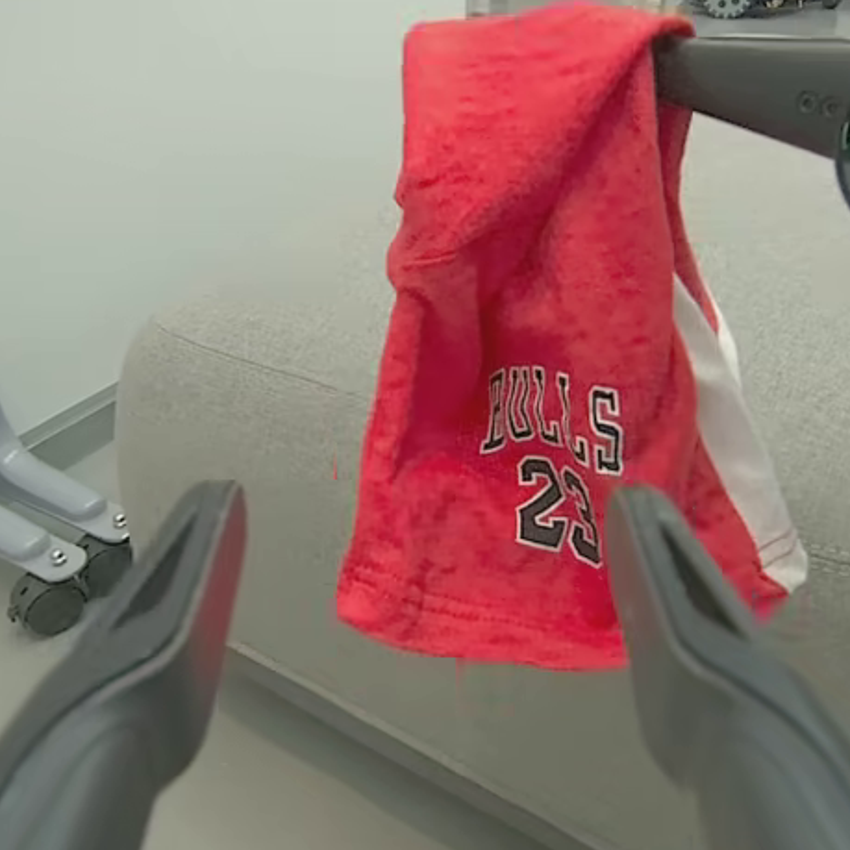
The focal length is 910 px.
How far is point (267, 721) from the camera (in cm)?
72.3
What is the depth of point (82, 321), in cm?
95.5
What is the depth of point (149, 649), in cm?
8.3
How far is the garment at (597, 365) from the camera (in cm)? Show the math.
True size ≈ 18.0 cm
Edges: (561, 667), (641, 14)
Size in pixels = sqrt((641 - 561)^2 + (667 - 14)^2) = 658 px
Distance from the camera = focal length * true size / size in pixels = 910 * 18.0 / 658 = 24.9 cm
